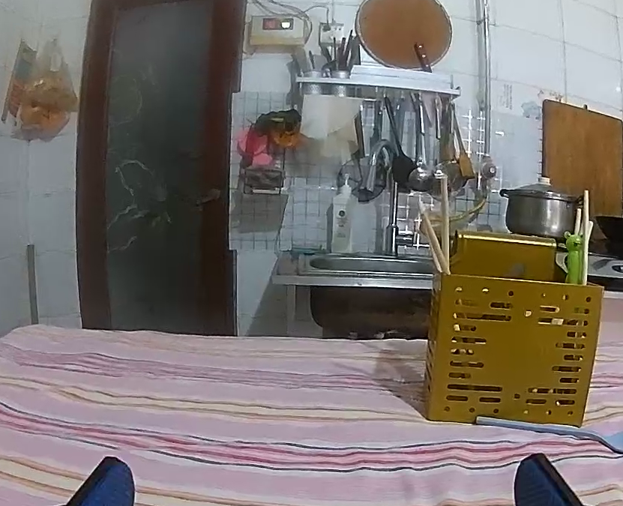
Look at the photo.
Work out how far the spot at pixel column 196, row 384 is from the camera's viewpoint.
Approximately 0.43 m
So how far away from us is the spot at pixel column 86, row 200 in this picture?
Approximately 1.69 m
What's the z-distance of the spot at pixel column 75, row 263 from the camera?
Approximately 1.70 m
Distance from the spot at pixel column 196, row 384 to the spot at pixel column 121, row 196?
Approximately 1.46 m
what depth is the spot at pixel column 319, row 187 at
Approximately 1.69 m
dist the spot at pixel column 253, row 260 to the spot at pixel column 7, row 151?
Approximately 1.08 m
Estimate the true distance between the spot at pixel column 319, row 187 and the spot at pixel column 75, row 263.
Approximately 1.01 m
